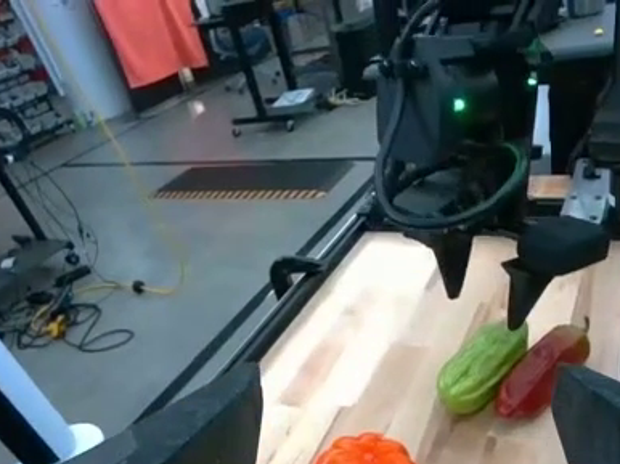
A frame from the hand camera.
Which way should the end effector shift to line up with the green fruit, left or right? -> To line up with the green fruit, the gripper must shift right.
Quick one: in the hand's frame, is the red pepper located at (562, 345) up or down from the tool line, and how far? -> In the gripper's own frame, the vertical correction needed to align with the red pepper located at (562, 345) is 146mm down.
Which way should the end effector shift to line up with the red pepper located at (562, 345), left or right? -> To line up with the red pepper located at (562, 345), the gripper must shift right.
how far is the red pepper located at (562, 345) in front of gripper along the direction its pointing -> For the fingertips to be even with the red pepper located at (562, 345), the arm must advance 323mm.
